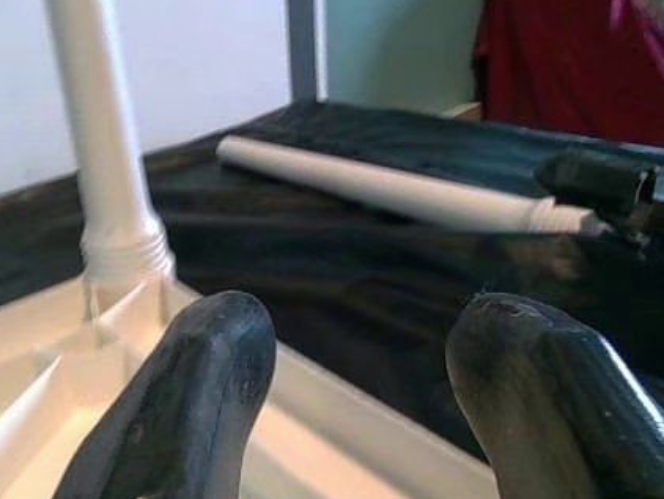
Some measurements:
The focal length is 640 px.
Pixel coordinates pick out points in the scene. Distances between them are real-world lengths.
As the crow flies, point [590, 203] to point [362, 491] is 23.0cm.
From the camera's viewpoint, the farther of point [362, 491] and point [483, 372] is point [362, 491].
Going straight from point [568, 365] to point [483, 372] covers 2.0cm.
